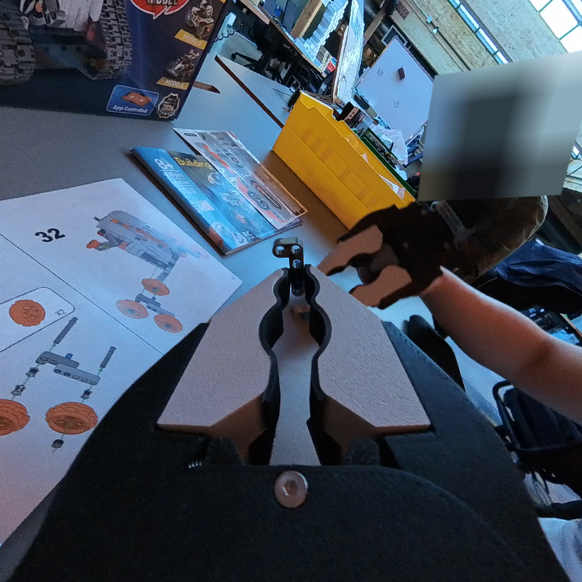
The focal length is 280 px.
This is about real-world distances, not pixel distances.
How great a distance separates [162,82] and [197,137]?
0.242ft

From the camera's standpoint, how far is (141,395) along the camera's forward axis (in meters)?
0.073

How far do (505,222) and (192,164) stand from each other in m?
0.296

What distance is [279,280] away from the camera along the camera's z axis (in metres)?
0.121

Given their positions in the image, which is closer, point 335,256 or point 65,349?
point 65,349

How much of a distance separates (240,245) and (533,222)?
0.274 metres

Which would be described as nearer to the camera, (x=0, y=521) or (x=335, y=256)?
(x=0, y=521)

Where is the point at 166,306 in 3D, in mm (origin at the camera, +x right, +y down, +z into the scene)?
(-79, 10, 180)

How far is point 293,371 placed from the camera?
0.219m

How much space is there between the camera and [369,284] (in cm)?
26.6

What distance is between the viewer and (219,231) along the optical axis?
0.256 metres

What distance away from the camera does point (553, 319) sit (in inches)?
159.12

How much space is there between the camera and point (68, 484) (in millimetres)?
55

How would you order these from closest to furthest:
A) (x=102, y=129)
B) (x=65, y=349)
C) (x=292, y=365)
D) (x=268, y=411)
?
(x=268, y=411) → (x=65, y=349) → (x=292, y=365) → (x=102, y=129)

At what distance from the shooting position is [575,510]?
1.096 metres

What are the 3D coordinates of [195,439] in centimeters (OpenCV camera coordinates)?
(-2.1, 3.3, 6.3)

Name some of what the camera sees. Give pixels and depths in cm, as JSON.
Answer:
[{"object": "yellow bin", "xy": [334, 164], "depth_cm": 48.1}, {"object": "small black angled connector", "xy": [290, 254], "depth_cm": 13.8}, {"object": "open instruction booklet", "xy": [75, 286], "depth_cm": 15.2}]

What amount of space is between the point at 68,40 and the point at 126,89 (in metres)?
0.062
